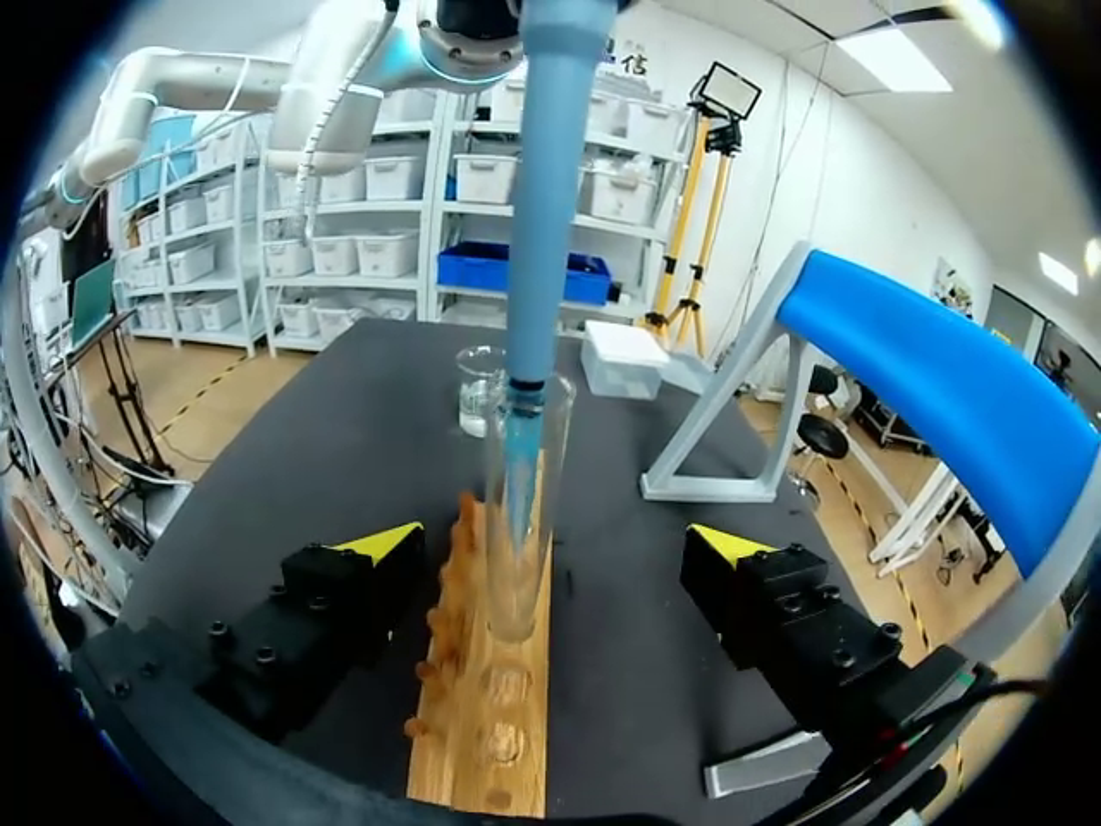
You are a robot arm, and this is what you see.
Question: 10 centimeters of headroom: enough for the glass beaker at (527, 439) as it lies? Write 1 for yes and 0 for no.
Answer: 0

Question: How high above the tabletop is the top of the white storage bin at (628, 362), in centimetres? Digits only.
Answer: 6.4

